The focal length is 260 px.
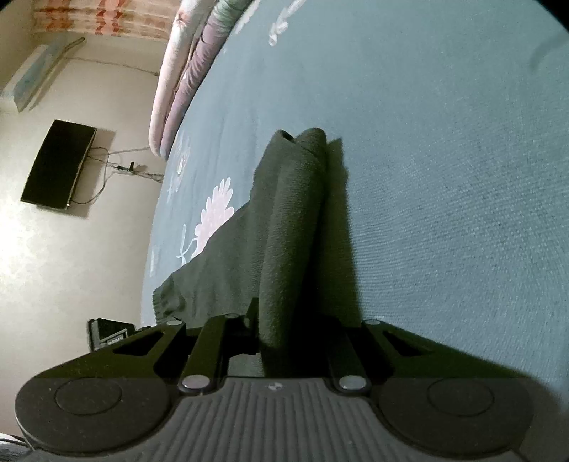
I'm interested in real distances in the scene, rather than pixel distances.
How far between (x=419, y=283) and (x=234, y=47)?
0.633m

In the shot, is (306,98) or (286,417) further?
(306,98)

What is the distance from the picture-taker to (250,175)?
9.21 inches

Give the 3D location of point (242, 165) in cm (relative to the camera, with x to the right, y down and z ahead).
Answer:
(-3.4, -8.0, 25.7)

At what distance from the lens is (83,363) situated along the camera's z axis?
5.5cm

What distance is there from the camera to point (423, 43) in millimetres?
85

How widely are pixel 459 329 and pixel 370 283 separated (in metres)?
0.044

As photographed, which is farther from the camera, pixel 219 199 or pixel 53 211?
pixel 53 211

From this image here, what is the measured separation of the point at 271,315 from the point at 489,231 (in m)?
0.083

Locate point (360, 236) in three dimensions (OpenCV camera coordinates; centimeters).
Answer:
(3.8, -0.4, 11.4)

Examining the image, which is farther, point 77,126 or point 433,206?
point 77,126

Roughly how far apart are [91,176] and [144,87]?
1.004m

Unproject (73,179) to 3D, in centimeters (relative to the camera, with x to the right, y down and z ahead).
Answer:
(-144.1, -47.0, 144.5)

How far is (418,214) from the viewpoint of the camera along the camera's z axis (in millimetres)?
89

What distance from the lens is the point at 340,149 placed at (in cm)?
13.2

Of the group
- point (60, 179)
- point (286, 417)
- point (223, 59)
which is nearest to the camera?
point (286, 417)

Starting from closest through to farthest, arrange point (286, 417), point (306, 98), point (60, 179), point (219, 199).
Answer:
1. point (286, 417)
2. point (306, 98)
3. point (219, 199)
4. point (60, 179)

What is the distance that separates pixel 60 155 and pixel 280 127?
2063 millimetres

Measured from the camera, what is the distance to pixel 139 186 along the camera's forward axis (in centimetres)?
178.5

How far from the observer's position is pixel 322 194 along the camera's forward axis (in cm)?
12.9

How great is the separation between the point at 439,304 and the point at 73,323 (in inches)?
78.94

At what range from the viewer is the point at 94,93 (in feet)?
5.382

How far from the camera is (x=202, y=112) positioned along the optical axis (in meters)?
0.602
